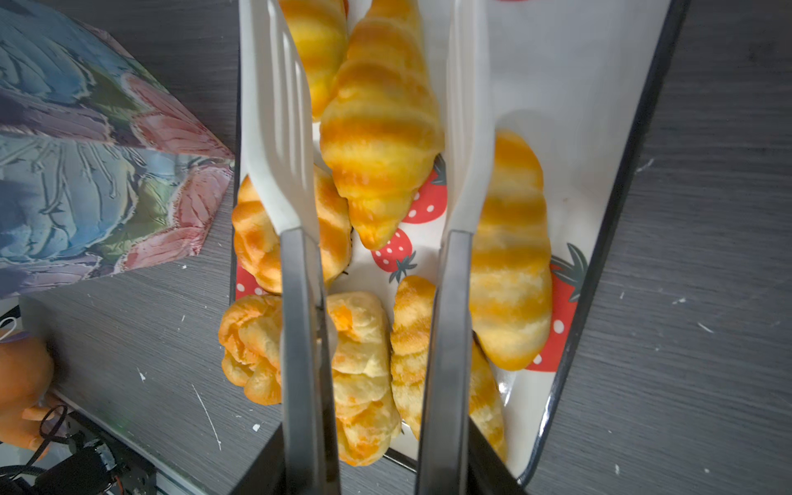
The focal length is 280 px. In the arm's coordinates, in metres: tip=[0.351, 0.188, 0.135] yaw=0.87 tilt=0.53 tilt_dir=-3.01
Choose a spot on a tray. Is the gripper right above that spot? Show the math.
Tray: at (581, 57)
Going straight down, the gripper lands at: (375, 408)
Offset right in the picture ≈ 0.074 m
Offset up in the picture ≈ 0.141 m
Picture right, in the arm's axes = (cos(yaw), sin(yaw)) = (cos(0.87), sin(0.87)) = (0.645, 0.764)
Picture up, in the arm's axes = (-sin(yaw), cos(yaw)) = (-0.764, 0.645)
Move = offset right · picture right + offset up · picture up = 0.074 · (0.645, 0.764) + 0.141 · (-0.764, 0.645) = (-0.060, 0.147) m
New position = tip + move = (0.351, 0.188) + (-0.060, 0.147) = (0.291, 0.335) m
Length of the move = √((-0.060)² + 0.147²) = 0.159 m
Lined up (within 0.02 m)? 0.159 ≥ 0.02, so no
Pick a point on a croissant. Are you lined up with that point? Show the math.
Croissant: at (380, 141)
Going straight down, the gripper lands at: (375, 408)
Offset right in the picture ≈ -0.025 m
Offset up in the picture ≈ 0.099 m
Picture right, in the arm's axes = (cos(yaw), sin(yaw)) = (cos(0.87), sin(0.87)) = (0.645, 0.764)
Picture up, in the arm's axes = (-sin(yaw), cos(yaw)) = (-0.764, 0.645)
Move = offset right · picture right + offset up · picture up = -0.025 · (0.645, 0.764) + 0.099 · (-0.764, 0.645) = (-0.092, 0.045) m
New position = tip + move = (0.351, 0.188) + (-0.092, 0.045) = (0.259, 0.233) m
Length of the move = √((-0.092)² + 0.045²) = 0.102 m
Lined up (within 0.02 m)? 0.102 ≥ 0.02, so no
